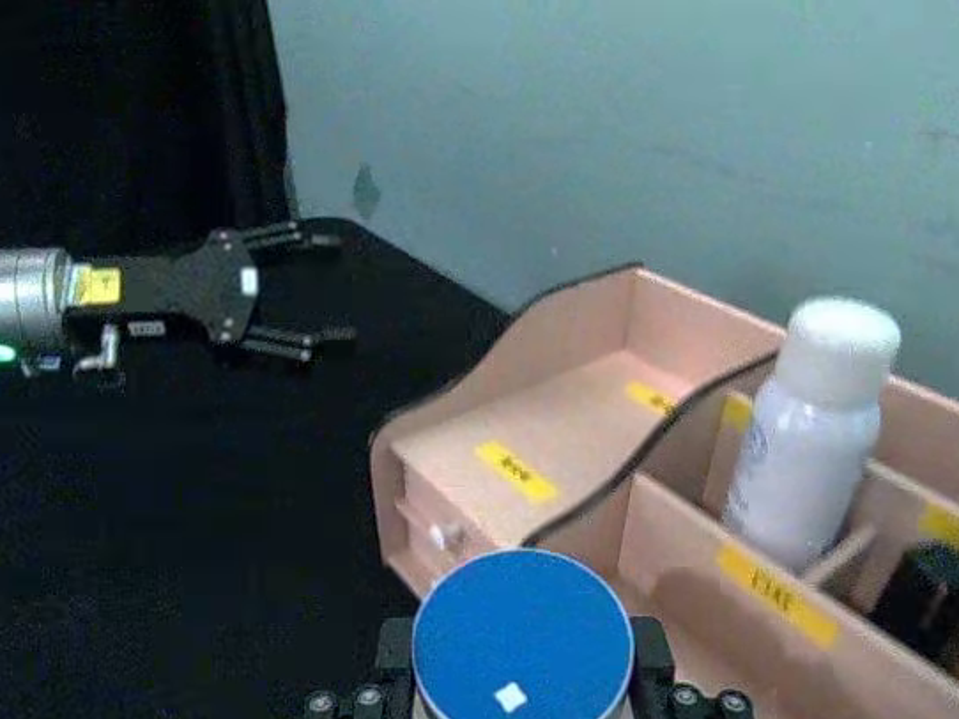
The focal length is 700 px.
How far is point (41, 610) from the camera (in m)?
0.368
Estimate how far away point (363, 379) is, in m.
0.567
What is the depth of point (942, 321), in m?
0.366
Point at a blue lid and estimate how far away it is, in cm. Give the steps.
Position in the image: (522, 636)
Edges: (414, 649), (632, 649)
Size in the image = 632 - 414 = 218 px
True size: about 4.6 cm
Distance = focal length * true size / size in the image = 700 * 4.6 / 218 = 14.8 cm
